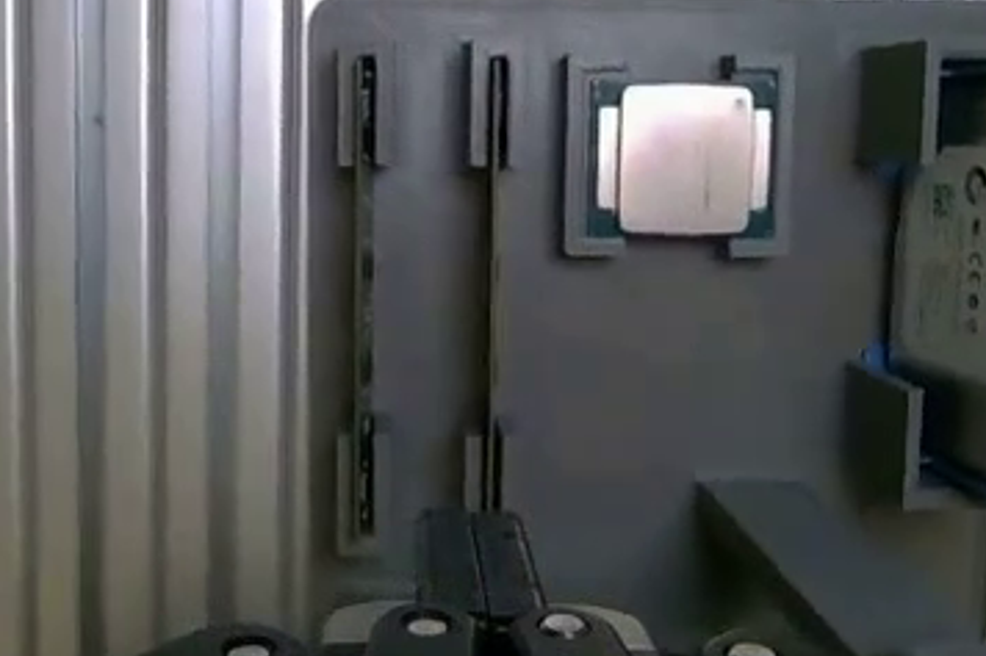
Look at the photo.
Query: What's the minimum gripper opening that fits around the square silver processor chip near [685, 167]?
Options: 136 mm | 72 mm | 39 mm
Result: 39 mm
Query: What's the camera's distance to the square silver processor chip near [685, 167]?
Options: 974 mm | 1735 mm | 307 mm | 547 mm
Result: 307 mm
